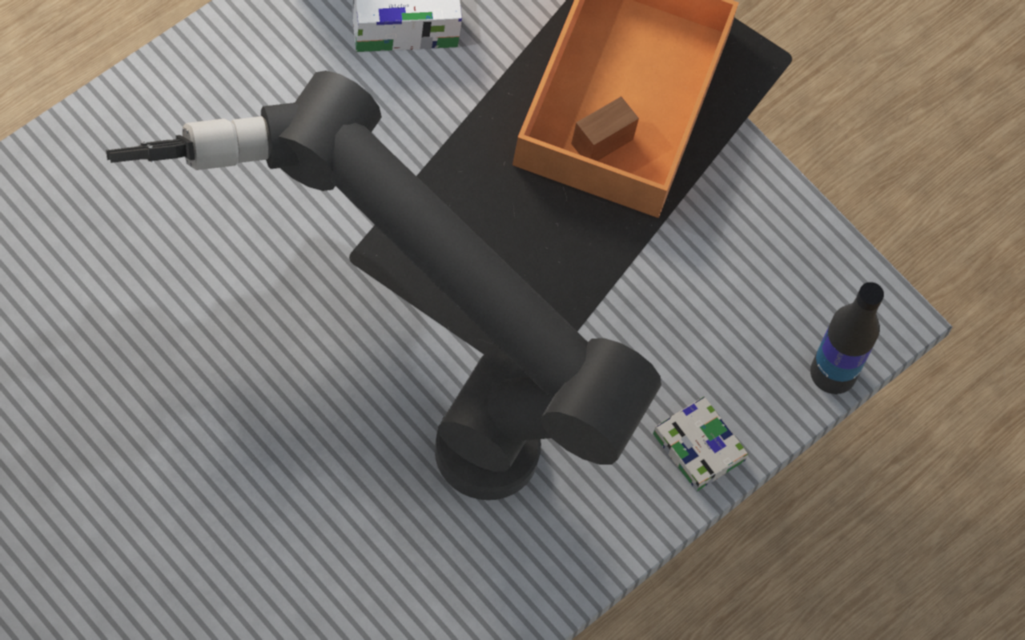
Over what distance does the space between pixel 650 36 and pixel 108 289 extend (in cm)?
79.5

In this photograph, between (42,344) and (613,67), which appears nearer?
(42,344)

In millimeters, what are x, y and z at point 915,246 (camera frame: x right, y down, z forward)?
(630, -116, 4429)

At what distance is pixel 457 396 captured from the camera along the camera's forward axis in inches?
132.05

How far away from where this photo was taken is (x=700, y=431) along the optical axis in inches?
137.29

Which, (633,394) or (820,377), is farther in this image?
(820,377)

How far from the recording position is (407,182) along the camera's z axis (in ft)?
10.840

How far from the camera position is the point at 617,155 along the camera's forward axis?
3.666 metres

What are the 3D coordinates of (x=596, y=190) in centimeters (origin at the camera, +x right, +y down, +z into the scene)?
(10.8, -16.7, 362.9)

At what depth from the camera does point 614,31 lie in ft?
12.289

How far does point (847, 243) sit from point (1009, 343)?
809 mm

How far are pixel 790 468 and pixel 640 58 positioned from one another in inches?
31.73

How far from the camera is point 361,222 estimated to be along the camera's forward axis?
141.53 inches

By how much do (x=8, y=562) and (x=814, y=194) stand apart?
44.50 inches

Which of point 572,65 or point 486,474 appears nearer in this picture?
point 486,474

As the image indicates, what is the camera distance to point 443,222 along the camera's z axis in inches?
128.82

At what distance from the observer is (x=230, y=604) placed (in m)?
3.363
